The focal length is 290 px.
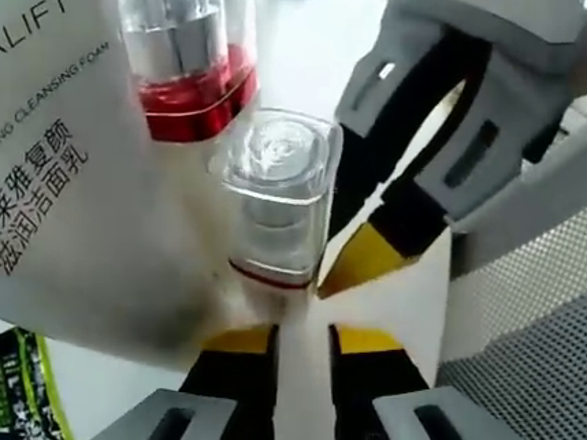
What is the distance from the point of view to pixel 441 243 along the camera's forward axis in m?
0.186

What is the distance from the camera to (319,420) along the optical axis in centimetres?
12.5

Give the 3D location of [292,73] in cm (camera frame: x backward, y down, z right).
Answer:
(-31.5, -17.5, -0.2)

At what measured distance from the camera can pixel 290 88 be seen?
293mm

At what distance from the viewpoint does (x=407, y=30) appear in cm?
9.0

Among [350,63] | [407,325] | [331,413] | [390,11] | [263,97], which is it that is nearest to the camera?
[390,11]

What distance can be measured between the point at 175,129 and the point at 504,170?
0.092 meters

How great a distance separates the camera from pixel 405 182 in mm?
94

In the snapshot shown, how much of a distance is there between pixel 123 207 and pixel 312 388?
5.25 inches

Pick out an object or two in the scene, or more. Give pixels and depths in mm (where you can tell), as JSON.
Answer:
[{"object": "red collar", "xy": [194, 110], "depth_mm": 60}, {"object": "small clear-capped bottle", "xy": [274, 198]}, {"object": "white mesh basket", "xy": [553, 328]}, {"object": "white tube marked REVITALIFT", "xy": [21, 123]}, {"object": "green-and-black sachet", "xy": [14, 411]}, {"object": "white worktop", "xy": [308, 26], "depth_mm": 425}]

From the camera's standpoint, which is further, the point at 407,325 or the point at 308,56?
the point at 308,56

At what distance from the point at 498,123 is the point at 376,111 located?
48mm

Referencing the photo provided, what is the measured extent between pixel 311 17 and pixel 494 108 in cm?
53.5

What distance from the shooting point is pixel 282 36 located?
39.1cm

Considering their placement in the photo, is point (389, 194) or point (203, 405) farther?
point (389, 194)

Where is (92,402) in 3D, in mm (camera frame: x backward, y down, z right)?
(-115, 112, -118)

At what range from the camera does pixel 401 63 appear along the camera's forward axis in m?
0.094

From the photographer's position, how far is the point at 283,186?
62 mm
